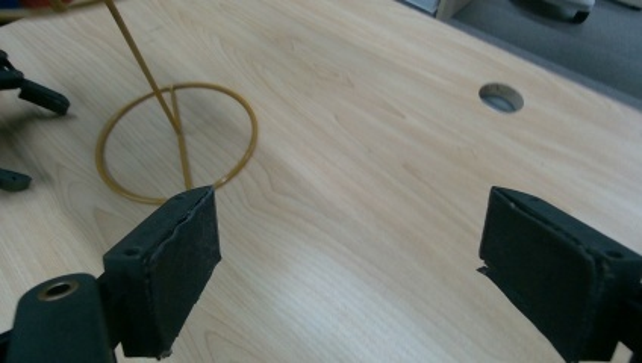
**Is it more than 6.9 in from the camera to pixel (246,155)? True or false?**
True

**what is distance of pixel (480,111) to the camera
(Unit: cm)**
Around 36.1 cm.

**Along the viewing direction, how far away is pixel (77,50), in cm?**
Maybe 40.9 cm.

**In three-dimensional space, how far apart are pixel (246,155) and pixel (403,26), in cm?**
The distance is about 29.5 cm.

